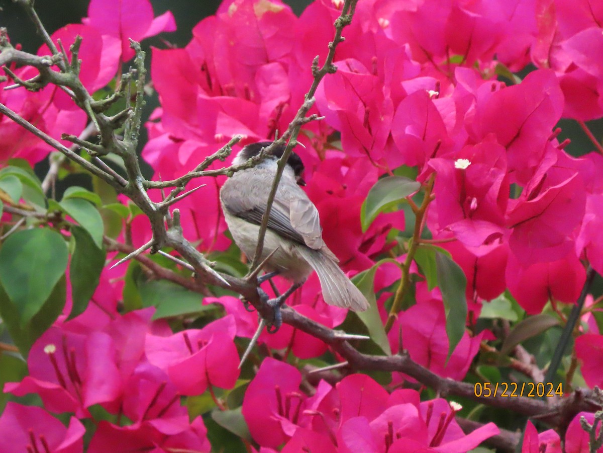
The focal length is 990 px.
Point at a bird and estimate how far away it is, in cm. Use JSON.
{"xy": [283, 226], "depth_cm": 58.2}
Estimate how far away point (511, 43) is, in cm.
53.9
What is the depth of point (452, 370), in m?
0.50
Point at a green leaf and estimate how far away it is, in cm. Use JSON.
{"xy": [452, 298], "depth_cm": 46.5}
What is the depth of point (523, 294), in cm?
50.4
